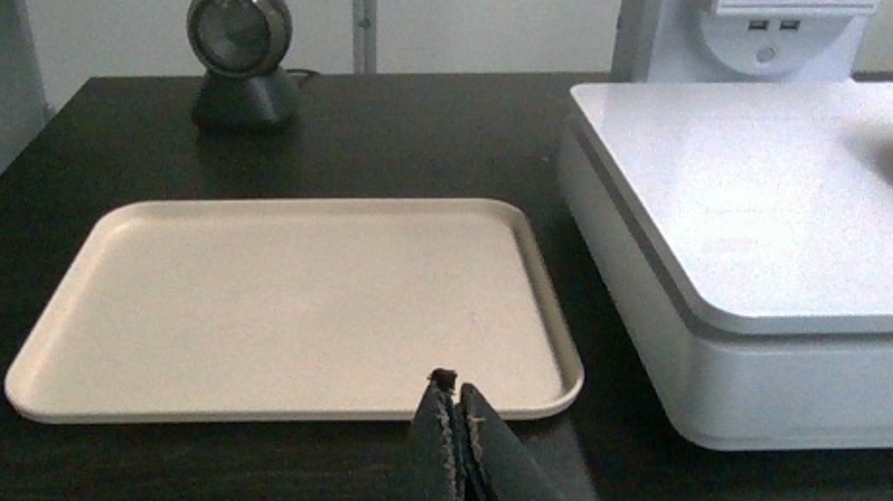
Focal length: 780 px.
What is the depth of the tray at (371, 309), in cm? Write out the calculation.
Actual span ≈ 30.5 cm
Edge pixels: (44, 313), (559, 307)
Apparent span = √((559 − 44)² + (313 − 307)²) = 515 px
Distance = focal length × actual span / apparent span = 780 × 30.5 / 515 = 46.2 cm
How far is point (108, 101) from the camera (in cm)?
77.6
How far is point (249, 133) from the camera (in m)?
0.705
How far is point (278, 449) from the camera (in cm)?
38.1
